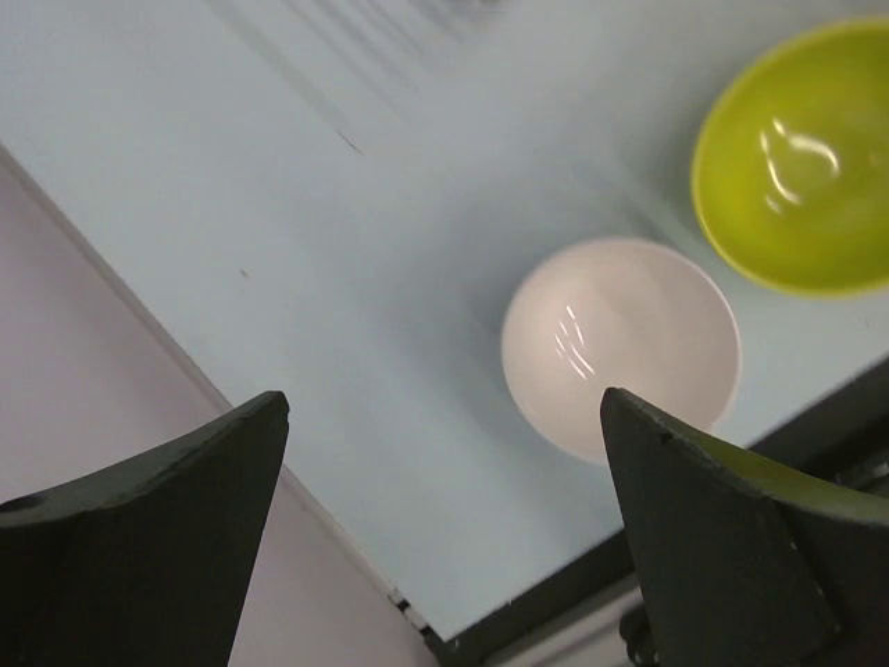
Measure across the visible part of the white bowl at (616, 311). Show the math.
True size ~ 13.5 cm
Opposite edges: (508, 381), (728, 308)
Size in the image = sqrt((728 - 508)**2 + (381 - 308)**2) = 232 px
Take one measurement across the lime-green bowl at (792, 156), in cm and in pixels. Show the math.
True size ~ 11.5 cm
Opposite edges: (790, 42), (790, 291)
Size in the image = 291 - 42 = 249 px
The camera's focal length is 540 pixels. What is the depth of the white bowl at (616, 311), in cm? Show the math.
Distance = focal length * true size / size in the image = 540 * 13.5 / 232 = 31.4 cm
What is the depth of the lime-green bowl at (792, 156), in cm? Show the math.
Distance = focal length * true size / size in the image = 540 * 11.5 / 249 = 24.9 cm
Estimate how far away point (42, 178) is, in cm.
50.2
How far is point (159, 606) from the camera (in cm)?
8.4
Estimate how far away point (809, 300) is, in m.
0.294
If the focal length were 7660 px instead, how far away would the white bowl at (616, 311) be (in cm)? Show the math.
Distance = focal length * true size / size in the image = 7660 * 13.5 / 232 = 445.7 cm
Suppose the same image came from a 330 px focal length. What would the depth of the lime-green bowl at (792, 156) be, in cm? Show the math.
Distance = focal length * true size / size in the image = 330 * 11.5 / 249 = 15.2 cm
